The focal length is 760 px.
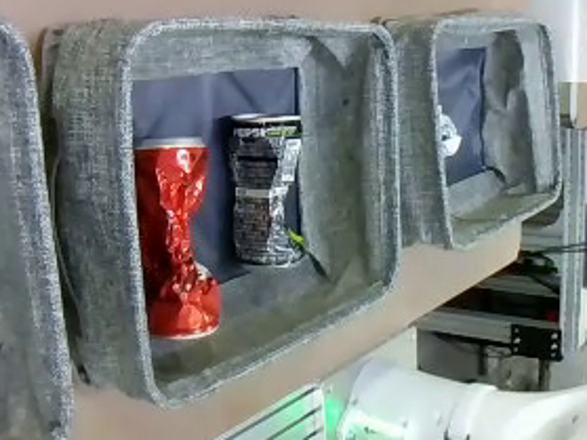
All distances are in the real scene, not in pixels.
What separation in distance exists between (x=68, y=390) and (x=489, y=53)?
2.280ft

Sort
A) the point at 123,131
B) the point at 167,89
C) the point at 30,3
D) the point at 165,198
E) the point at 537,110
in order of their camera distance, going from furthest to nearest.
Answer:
1. the point at 537,110
2. the point at 167,89
3. the point at 165,198
4. the point at 30,3
5. the point at 123,131

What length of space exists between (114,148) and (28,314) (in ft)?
0.313

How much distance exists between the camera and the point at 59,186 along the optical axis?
426mm

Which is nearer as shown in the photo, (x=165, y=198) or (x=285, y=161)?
(x=165, y=198)

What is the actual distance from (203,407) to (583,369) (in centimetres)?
172.2

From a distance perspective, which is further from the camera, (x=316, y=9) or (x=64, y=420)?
(x=316, y=9)

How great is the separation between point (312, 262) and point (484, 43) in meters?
0.399

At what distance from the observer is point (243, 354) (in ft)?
1.670

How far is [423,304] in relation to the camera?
845mm

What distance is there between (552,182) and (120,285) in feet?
2.156

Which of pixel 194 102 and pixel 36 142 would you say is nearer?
pixel 36 142

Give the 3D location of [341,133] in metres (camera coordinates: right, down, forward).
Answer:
(0.040, -0.072, 0.635)

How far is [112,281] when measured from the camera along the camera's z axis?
1.368ft

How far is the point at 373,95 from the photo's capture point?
0.610 meters

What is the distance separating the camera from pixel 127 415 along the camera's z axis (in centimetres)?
51.0

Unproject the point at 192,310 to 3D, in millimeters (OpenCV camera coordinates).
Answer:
(-64, 56, 476)

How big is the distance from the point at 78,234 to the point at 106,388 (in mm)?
123

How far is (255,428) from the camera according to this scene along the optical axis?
0.850 meters

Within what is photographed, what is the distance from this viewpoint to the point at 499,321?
6.848ft

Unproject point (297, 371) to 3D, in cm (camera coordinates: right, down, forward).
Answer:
(0.3, 13.4, 66.6)

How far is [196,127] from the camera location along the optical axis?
0.535 meters

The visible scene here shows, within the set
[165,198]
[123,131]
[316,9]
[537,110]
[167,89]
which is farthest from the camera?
[537,110]
